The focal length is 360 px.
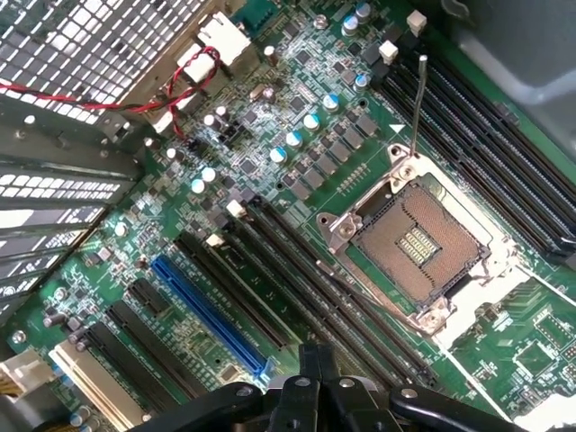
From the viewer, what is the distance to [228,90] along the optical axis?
0.209 metres

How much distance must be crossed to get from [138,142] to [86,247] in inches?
2.94

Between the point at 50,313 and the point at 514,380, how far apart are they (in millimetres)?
285

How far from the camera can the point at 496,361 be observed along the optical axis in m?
0.201

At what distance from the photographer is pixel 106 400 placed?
20.8 cm

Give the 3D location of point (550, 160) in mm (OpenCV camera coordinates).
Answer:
(142, -32, 189)

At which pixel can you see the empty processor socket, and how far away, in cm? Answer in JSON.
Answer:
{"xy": [418, 244], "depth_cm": 20.2}

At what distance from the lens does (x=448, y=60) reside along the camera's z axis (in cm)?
19.3

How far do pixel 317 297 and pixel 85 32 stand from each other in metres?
0.168

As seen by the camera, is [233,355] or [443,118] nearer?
[443,118]

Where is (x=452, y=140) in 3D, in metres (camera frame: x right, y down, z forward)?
(0.092, -0.045, 0.197)

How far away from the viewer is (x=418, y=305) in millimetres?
199

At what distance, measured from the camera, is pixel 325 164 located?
200mm

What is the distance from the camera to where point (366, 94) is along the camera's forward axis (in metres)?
0.201

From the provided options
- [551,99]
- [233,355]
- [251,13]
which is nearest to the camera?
[551,99]

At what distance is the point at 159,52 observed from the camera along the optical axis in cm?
17.3

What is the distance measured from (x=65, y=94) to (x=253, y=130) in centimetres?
9.5

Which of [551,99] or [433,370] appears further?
[433,370]
